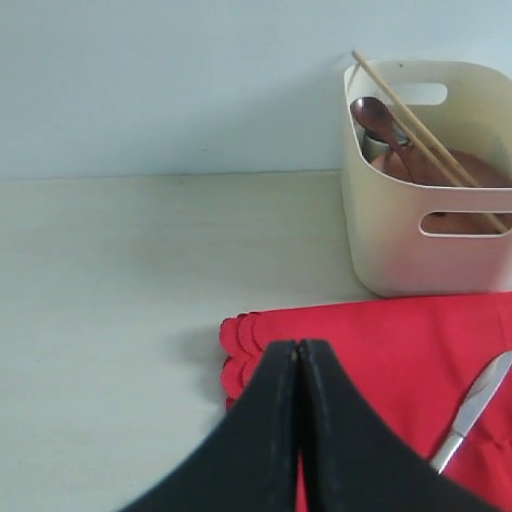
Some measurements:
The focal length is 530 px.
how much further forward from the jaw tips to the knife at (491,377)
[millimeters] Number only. 265
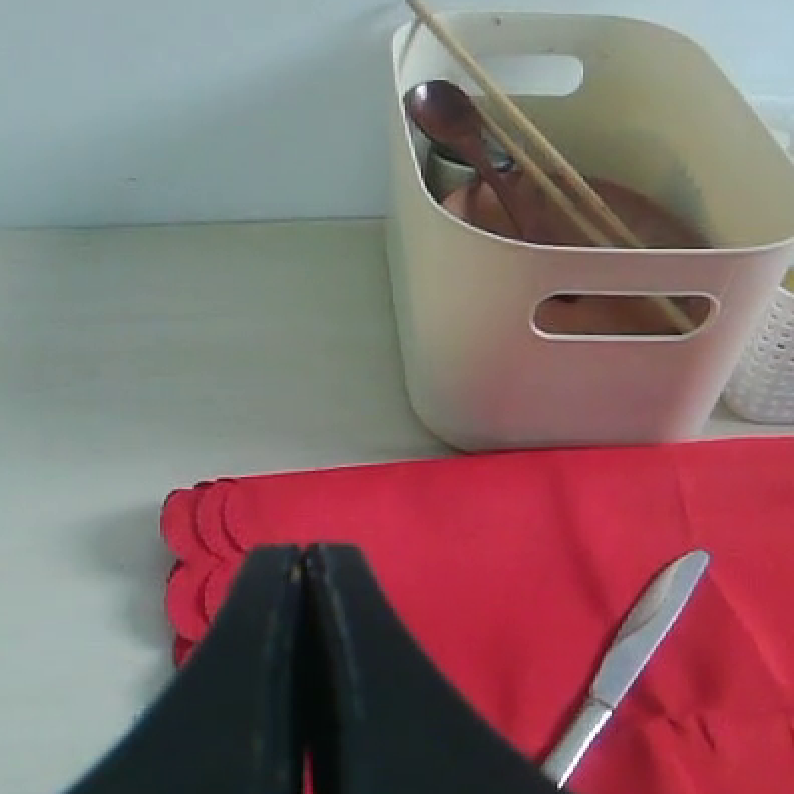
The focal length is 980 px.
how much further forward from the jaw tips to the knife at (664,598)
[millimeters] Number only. 268
